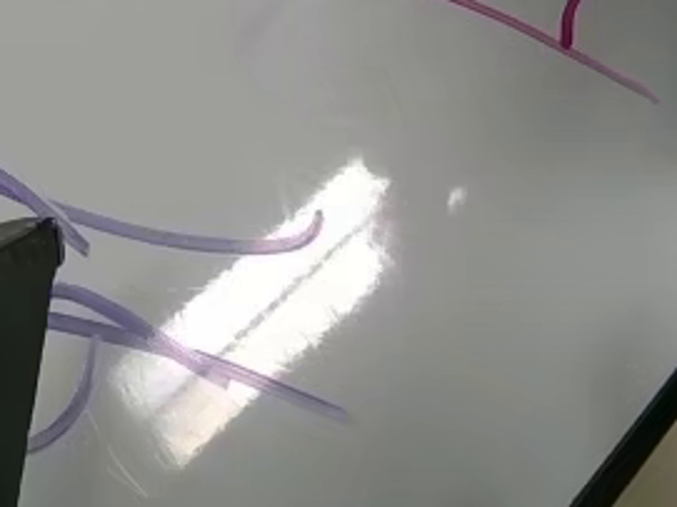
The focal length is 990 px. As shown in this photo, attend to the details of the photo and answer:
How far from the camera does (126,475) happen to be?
0.444ft

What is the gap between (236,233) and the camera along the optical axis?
0.154 m

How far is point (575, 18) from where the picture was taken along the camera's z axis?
19.5cm

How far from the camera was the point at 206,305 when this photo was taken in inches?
5.83

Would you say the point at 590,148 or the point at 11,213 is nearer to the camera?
the point at 11,213

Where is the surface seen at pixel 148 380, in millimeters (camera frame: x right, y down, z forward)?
(-27, 18, 141)

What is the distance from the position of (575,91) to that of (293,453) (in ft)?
0.296

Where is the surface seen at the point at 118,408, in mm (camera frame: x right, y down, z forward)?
(-31, 22, 139)

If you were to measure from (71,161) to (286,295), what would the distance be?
0.039m

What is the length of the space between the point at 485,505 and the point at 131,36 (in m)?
0.094

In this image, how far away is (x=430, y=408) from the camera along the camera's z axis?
15.2cm

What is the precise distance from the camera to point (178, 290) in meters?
0.148

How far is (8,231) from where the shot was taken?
96 millimetres

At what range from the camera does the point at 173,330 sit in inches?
5.72

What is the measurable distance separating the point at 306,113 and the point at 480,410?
0.057m
